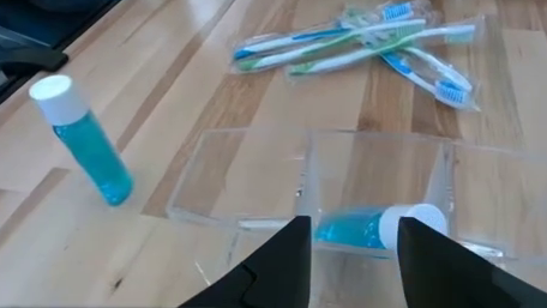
If you convert top-origin pixel y to y-up coordinates using y' = height - y, which has the larger y', the taller blue bottle at pixel (83,142) or the small blue white-capped tube at pixel (372,230)?
A: the small blue white-capped tube B: the taller blue bottle
B
Would a small move of the gripper to the camera's right take it farther from the taller blue bottle at pixel (83,142)?
A: yes B: no
A
If the taller blue bottle at pixel (83,142) were packed so it is in the same image column as the small blue white-capped tube at pixel (372,230), would that mean pushing it right?
A: yes B: no
A
A rope from the camera is just long enough to reach the taller blue bottle at pixel (83,142). Would it reach the small blue white-capped tube at pixel (372,230) too?
A: no B: yes
B
